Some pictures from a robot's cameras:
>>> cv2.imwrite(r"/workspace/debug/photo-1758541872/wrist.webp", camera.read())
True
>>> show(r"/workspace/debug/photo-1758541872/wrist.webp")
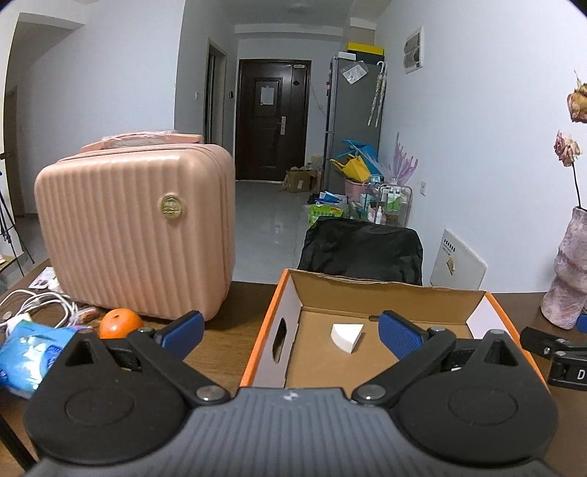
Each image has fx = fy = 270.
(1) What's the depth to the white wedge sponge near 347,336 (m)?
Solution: In camera coordinates, the white wedge sponge near 347,336 has a depth of 0.34m.
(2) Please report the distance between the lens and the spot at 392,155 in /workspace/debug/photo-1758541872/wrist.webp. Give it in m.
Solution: Along the camera's viewing axis, the spot at 392,155 in /workspace/debug/photo-1758541872/wrist.webp is 2.22m out.
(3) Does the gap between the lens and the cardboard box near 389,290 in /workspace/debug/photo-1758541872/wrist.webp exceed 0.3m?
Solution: yes
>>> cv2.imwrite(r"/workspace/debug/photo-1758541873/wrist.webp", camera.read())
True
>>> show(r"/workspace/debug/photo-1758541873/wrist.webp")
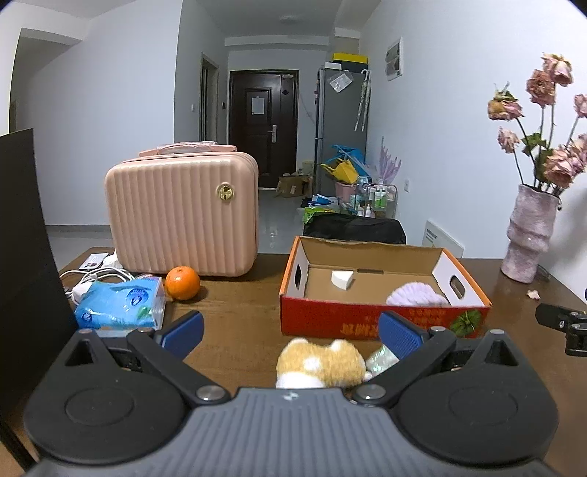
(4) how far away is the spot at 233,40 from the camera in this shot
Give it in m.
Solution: Relative to the camera, the spot at 233,40 sits at a depth of 3.48m.
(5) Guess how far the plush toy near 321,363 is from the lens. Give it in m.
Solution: The camera is separated from the plush toy near 321,363 by 0.28m.
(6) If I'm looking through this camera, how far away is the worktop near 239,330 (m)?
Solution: The estimated depth of the worktop near 239,330 from the camera is 0.40m.
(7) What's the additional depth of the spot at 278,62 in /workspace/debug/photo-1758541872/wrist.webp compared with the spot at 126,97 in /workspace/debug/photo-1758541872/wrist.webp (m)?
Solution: Along the optical axis, the spot at 278,62 in /workspace/debug/photo-1758541872/wrist.webp is offset behind the spot at 126,97 in /workspace/debug/photo-1758541872/wrist.webp by 1.72m.
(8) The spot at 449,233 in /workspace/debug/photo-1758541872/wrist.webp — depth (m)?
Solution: The estimated depth of the spot at 449,233 in /workspace/debug/photo-1758541872/wrist.webp from the camera is 1.25m.
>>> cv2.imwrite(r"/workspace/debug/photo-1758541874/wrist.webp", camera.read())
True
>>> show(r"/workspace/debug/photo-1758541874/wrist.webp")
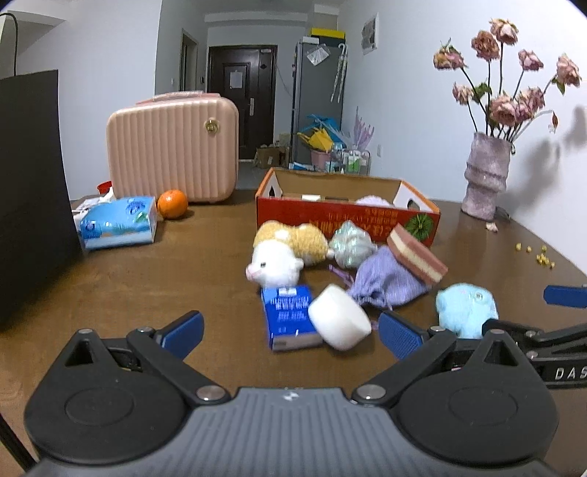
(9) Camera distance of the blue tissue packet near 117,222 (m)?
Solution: The photo places the blue tissue packet near 117,222 at a depth of 0.39m.
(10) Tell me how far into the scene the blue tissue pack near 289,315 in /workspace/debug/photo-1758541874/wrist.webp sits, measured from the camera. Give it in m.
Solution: Measured from the camera, the blue tissue pack near 289,315 in /workspace/debug/photo-1758541874/wrist.webp is 0.26m away.
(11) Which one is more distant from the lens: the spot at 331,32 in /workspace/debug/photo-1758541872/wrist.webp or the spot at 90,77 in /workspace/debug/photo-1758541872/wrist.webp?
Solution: Comparing the spot at 90,77 in /workspace/debug/photo-1758541872/wrist.webp and the spot at 331,32 in /workspace/debug/photo-1758541872/wrist.webp, the more distant object is the spot at 331,32 in /workspace/debug/photo-1758541872/wrist.webp.
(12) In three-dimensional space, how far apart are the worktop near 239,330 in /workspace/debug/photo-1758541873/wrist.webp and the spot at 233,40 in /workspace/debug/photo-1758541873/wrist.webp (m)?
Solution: The distance from the worktop near 239,330 in /workspace/debug/photo-1758541873/wrist.webp to the spot at 233,40 in /workspace/debug/photo-1758541873/wrist.webp is 4.71m.
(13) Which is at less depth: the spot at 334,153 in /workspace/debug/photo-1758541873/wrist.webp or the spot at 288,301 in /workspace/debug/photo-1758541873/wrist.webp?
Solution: Of the spot at 334,153 in /workspace/debug/photo-1758541873/wrist.webp and the spot at 288,301 in /workspace/debug/photo-1758541873/wrist.webp, nearest the camera position is the spot at 288,301 in /workspace/debug/photo-1758541873/wrist.webp.
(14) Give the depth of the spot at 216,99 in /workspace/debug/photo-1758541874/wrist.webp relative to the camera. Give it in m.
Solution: From where the picture was taken, the spot at 216,99 in /workspace/debug/photo-1758541874/wrist.webp is about 0.49m away.
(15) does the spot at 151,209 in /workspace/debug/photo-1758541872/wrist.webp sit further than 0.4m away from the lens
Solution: no
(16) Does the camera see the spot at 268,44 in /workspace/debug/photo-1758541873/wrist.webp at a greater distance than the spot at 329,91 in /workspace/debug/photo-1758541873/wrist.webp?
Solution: yes
